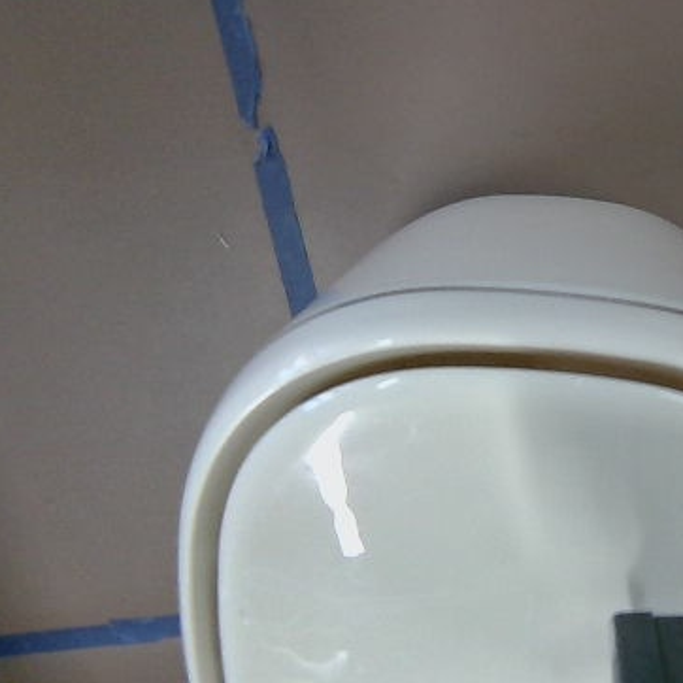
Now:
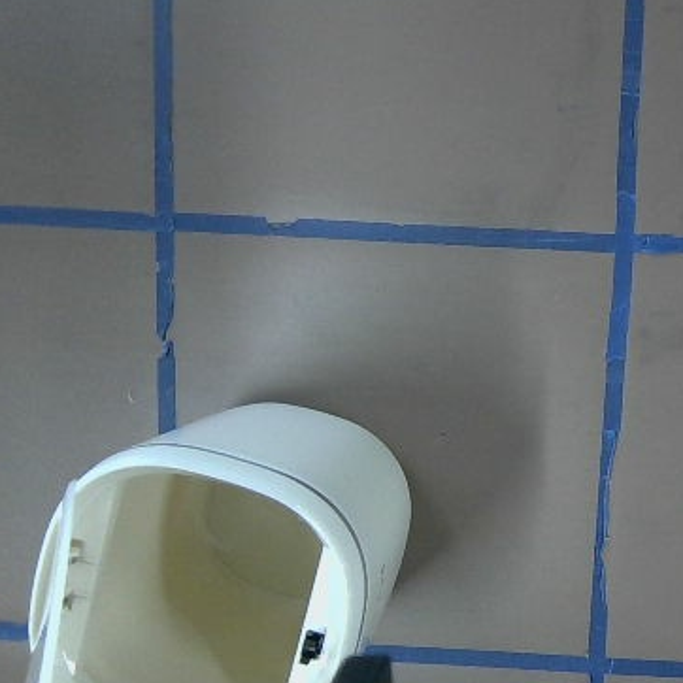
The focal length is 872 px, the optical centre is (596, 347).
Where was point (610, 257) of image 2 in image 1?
out of view
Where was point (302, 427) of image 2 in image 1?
[576, 225]
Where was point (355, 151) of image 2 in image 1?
out of view
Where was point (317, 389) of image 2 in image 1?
[543, 165]
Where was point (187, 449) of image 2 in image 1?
[439, 295]
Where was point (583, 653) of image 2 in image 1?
out of view
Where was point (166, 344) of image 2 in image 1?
[263, 133]
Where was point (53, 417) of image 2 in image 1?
[105, 300]
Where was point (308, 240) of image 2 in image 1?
out of view
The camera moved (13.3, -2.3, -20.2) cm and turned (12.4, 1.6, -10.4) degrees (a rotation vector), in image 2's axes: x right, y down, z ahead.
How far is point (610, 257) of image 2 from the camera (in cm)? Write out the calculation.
Same point in image 1: out of view, so can't triangulate
Depth ≈ 46.1 cm
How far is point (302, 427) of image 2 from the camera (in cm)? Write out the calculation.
Same point in image 1: (576, 225)
Lens distortion: small
With the camera's turn undone = (576, 225) rotated by (-12.4, -1.6, 10.4) degrees = (557, 410)
Shift in x = 557 − 302 = 255 px
Pixels from centre = 557 − 596 = -39 px
Depth = (focal length × move right − pixels from centre × move ahead) ÷ shift = (872 × 13.3 − (-39) × (-20.2)) ÷ 255 = (11597.6 − 787.8) ÷ 255 = 10809.8 ÷ 255 = 42.4 cm
